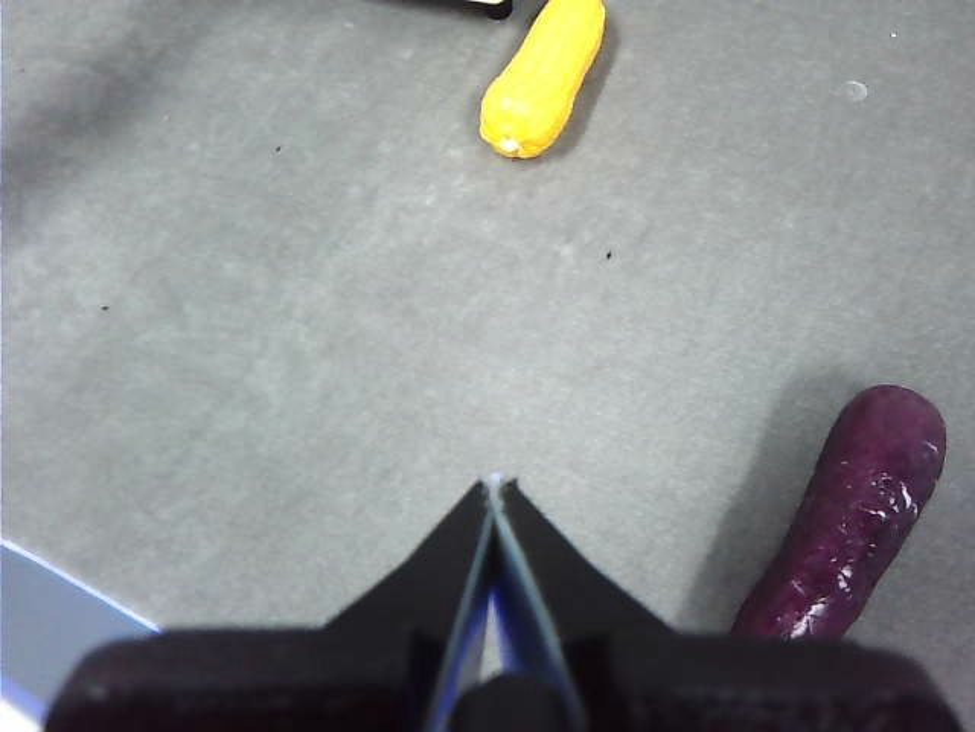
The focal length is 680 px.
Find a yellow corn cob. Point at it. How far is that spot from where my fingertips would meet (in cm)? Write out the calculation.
Where the fingertips would meet: pixel (499, 496), depth ≈ 13.4 cm
Yellow corn cob: pixel (544, 78), depth ≈ 37.2 cm
Ahead = object depth - fingertip depth = 37.2 - 13.4 = 23.8 cm
Right of the fingertips ≈ 2.4 cm
Down from the fingertips ≈ -18.0 cm
Straight-line distance = √(ahead² + right² + down²) = √(23.8² + 2.4² + (-18.0)²) = 29.9 cm
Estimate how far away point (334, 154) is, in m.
0.41
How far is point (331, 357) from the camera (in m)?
0.35
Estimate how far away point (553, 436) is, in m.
0.32
